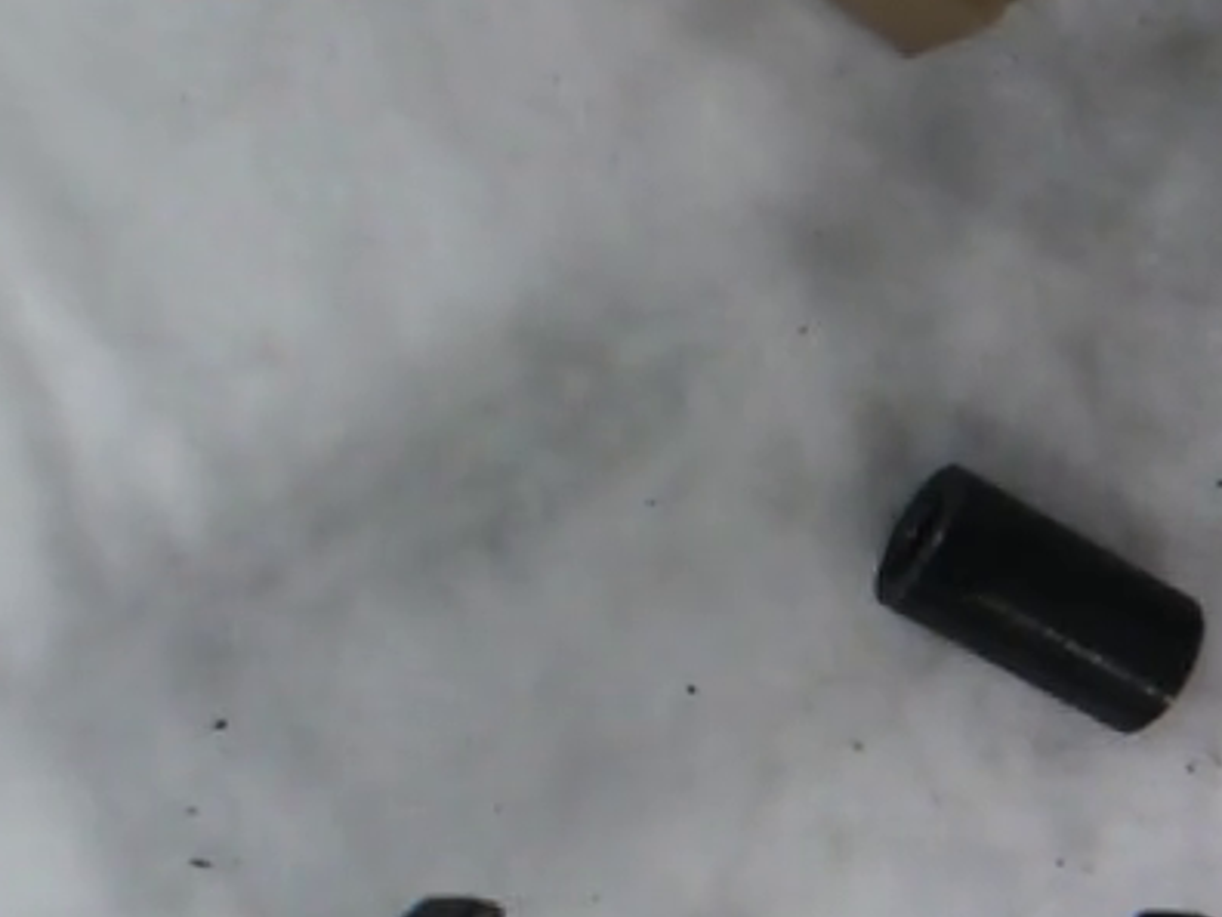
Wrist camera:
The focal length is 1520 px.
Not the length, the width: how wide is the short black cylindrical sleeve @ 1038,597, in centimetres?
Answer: Something like 1.6 centimetres.
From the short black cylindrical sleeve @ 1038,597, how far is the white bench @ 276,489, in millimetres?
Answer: ~82 millimetres
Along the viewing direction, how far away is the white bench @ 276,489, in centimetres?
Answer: The camera is 16.3 centimetres from the white bench @ 276,489.
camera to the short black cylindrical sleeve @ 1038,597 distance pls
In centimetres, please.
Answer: It's about 16.1 centimetres away.
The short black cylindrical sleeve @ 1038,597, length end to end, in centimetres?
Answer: Maybe 3.6 centimetres.
